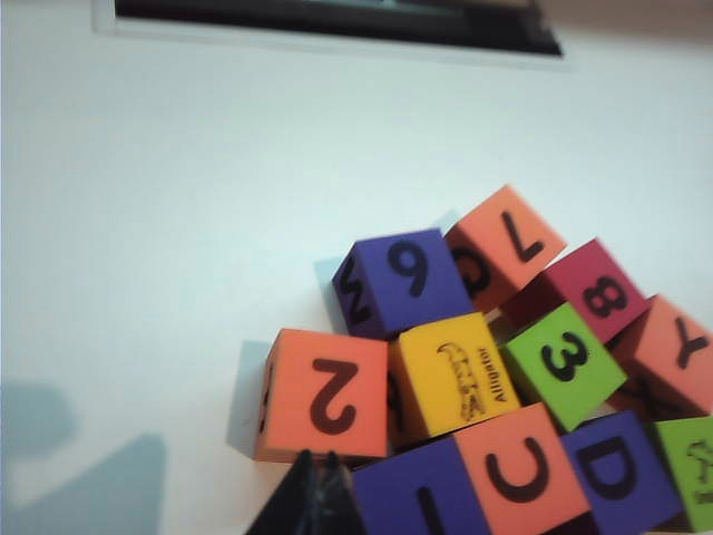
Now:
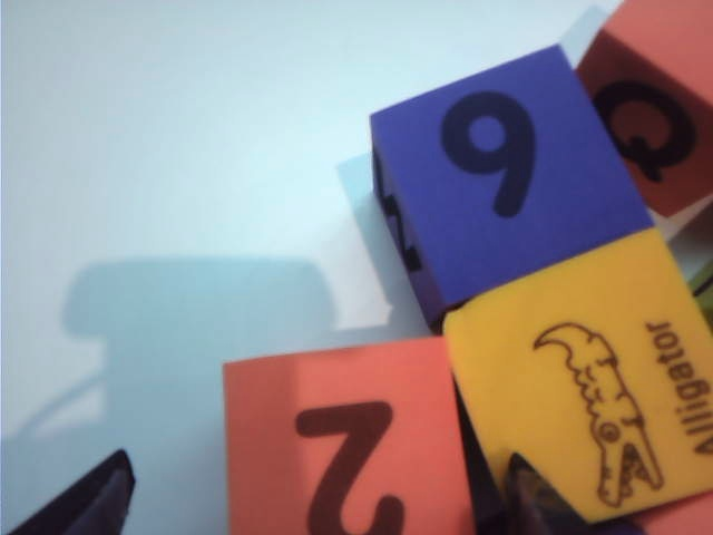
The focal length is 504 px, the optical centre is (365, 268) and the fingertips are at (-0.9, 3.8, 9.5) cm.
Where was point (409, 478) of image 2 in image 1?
[361, 399]
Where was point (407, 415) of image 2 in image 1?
[364, 372]
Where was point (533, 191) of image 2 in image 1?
[426, 288]
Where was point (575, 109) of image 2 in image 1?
[444, 256]
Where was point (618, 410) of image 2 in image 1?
[468, 381]
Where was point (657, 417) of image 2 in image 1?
[482, 385]
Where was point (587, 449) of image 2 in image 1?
[457, 396]
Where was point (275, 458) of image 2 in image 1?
[300, 377]
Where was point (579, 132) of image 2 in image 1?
[445, 265]
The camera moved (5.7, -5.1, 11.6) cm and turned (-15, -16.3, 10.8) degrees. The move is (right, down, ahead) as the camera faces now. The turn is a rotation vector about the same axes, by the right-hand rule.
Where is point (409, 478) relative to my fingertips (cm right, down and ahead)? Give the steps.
In image 1: (361, 399)
Lens distortion: small
With the camera's turn undone = (361, 399) rotated by (15, 16.3, -10.8) degrees = (519, 251)
Disparity in y = 251 - 478 = -227 px
Pixels from centre = 251 - 268 = -17 px
Depth = (focal length * move down - pixels from centre * move ahead) / disparity = (504 * (-5.1) - (-17) * 11.6) / (-227) = (-2570.4 - (-197.2)) / (-227) = -2373.2 / (-227) = 10.5 cm
Right of the camera = (x - centre x) * depth / focal length = (409 - 365) * 10.5 / 504 = 0.9 cm
Down from the camera = (y - centre y) * depth / focal length = (478 - 268) * 10.5 / 504 = 4.4 cm
From the fingertips = (right, down, depth) - fingertips = (0.9, 4.4, 10.5) - (-0.9, 3.8, 9.5) = (1.8, 0.6, 1.0) cm
Between the fingers? maybe
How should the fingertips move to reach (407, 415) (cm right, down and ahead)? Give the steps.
In image 1: (364, 372)
Lens distortion: small
With the camera's turn undone = (364, 372) rotated by (15, 16.3, -10.8) degrees = (518, 224)
Disparity in y = 224 - 415 = -191 px
Pixels from centre = 224 - 268 = -44 px
Depth = (focal length * move down - pixels from centre * move ahead) / disparity = (504 * (-5.1) - (-44) * 11.6) / (-191) = (-2570.4 - (-510.4)) / (-191) = -2060 / (-191) = 10.8 cm
Right of the camera = (x - centre x) * depth / focal length = (407 - 365) * 10.8 / 504 = 0.9 cm
Down from the camera = (y - centre y) * depth / focal length = (415 - 268) * 10.8 / 504 = 3.2 cm
From the fingertips = (right, down, depth) - fingertips = (0.9, 3.2, 10.8) - (-0.9, 3.8, 9.5) = (1.8, -0.6, 1.3) cm
Between the fingers? maybe
